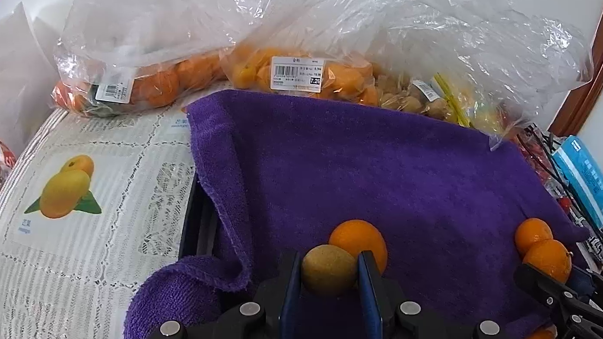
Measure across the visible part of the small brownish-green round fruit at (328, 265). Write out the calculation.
Actual span ≈ 2.2 cm
Edges: (328, 294), (329, 244)
Span in the image = √((329 - 328)² + (294 - 244)²) = 50 px
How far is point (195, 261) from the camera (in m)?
0.098
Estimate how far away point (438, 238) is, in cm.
18.6
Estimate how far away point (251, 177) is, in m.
0.180
